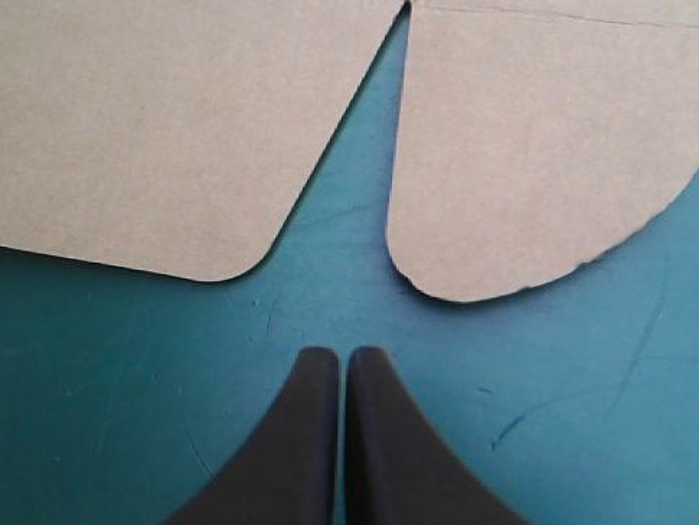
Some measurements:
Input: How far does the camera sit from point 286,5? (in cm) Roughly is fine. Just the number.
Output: 20
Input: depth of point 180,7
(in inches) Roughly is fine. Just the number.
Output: 8
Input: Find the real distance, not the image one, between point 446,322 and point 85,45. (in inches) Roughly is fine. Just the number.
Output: 5
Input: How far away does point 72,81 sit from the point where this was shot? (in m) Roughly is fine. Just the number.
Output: 0.19
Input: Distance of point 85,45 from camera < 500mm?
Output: Yep
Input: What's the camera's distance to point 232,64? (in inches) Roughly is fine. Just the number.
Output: 8
